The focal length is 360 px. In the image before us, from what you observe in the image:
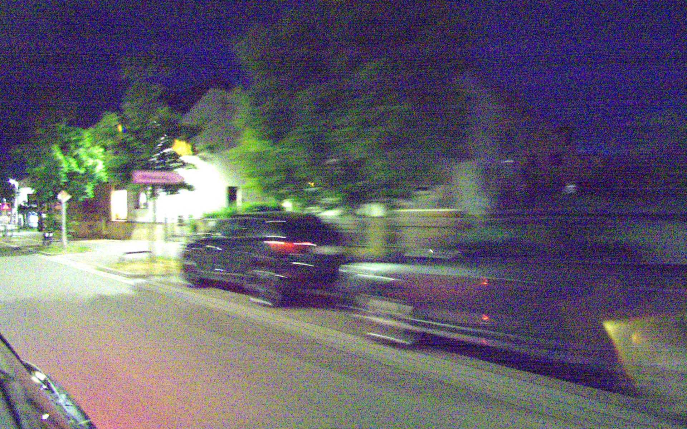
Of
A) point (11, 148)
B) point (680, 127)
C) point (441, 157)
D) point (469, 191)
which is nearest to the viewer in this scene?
point (680, 127)

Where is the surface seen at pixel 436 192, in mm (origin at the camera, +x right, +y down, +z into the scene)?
(3897, -793, 14174)

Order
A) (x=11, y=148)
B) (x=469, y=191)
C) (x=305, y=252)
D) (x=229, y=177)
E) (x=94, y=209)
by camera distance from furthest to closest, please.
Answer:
(x=94, y=209)
(x=229, y=177)
(x=11, y=148)
(x=469, y=191)
(x=305, y=252)

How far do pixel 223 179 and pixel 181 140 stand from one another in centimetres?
1231

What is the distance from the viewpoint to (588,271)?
278 centimetres

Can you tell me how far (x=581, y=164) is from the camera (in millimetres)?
34081

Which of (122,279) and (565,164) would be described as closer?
(122,279)

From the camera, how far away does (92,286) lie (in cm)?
813

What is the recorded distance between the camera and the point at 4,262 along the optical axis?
43.3 feet

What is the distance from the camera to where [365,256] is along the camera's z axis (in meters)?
4.65

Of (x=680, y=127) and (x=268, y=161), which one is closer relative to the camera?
(x=680, y=127)

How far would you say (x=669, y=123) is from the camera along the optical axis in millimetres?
6265

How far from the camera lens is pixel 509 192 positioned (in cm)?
1848

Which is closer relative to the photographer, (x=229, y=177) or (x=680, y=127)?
(x=680, y=127)

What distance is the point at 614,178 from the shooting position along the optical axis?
1490 centimetres

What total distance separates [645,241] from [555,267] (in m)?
0.62

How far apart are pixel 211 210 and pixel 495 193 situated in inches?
634

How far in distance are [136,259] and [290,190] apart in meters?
6.08

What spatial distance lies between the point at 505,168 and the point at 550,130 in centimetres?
2258

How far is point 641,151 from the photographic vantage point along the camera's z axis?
23.1 ft

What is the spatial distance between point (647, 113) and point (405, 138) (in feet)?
14.8

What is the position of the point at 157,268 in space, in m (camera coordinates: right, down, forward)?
(-4.83, 1.44, 9.57)

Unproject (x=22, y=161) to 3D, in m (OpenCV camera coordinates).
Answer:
(-14.30, -2.29, 16.19)
